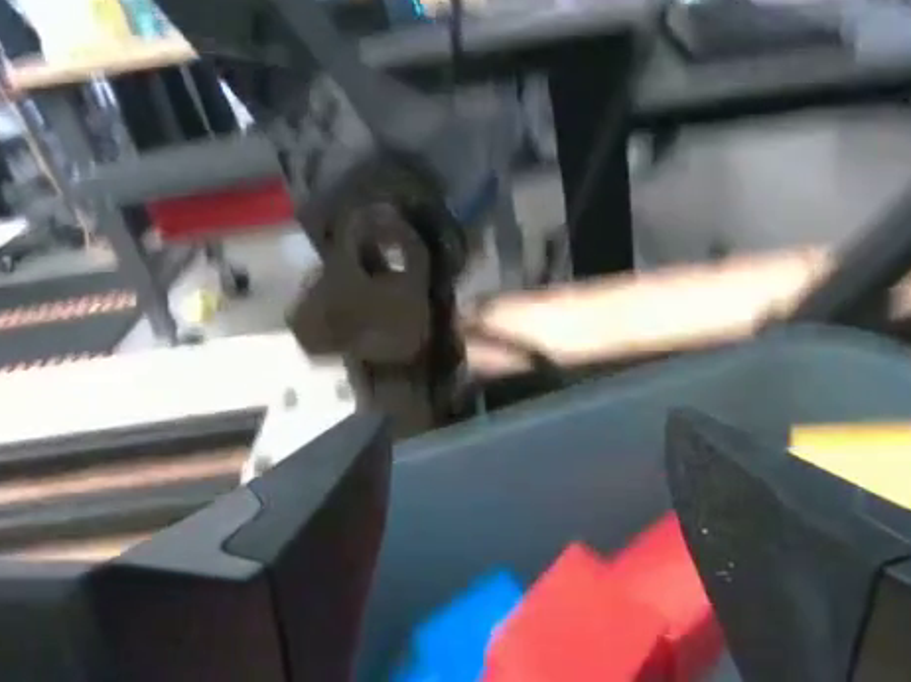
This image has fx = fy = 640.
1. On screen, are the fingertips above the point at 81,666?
Yes.
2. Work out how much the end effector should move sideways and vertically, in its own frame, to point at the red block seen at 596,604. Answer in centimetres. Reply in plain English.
The in-plane displacement from the gripper axis to the red block seen at 596,604 amounts to 2.3 centimetres right and 7.1 centimetres down.
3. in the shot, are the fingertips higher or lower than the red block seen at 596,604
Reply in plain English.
In the shot, the fingertips appear higher than the red block seen at 596,604.
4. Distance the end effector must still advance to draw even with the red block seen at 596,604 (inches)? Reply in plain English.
Depth-wise, along the approach, the red block seen at 596,604 lies in front of the fingers by 1.5 inches.
